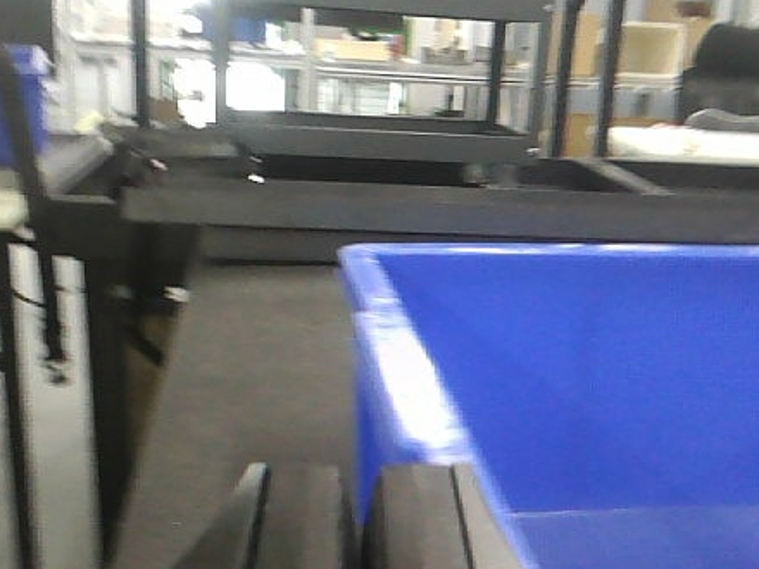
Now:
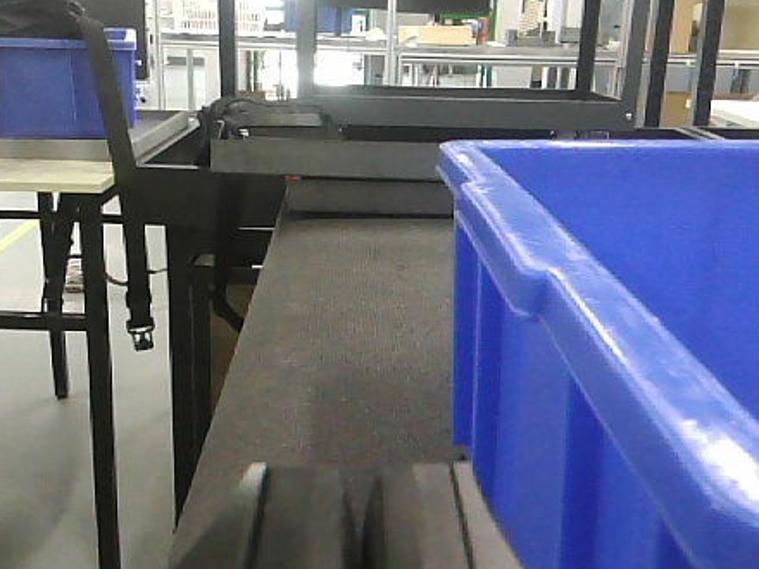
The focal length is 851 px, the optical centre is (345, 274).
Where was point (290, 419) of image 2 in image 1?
[206, 499]
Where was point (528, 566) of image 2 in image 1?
out of view
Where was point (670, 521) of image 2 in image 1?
out of view
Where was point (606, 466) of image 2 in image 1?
out of view
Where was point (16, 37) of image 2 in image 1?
out of view
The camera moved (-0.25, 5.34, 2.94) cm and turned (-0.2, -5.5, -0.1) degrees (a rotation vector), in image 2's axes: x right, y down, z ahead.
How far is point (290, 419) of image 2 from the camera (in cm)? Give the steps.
Match in image 1: (206, 499)
Lens distortion: small
With the camera's turn undone = (206, 499) rotated by (0.2, 5.5, 0.1) degrees = (289, 493)
Shift in y = 493 − 419 = 74 px
Pixels from centre = 493 − 274 = 219 px
Depth = (focal length × move down − pixels from centre × move ahead) / shift = (851 × 5.34 − 219 × 2.94) / 74 = (4544.34 − 643.86) / 74 = 3900.48 / 74 = 52.7 cm
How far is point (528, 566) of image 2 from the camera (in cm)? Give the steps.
Match in image 1: out of view, so can't triangulate
Depth ≈ 25.8 cm
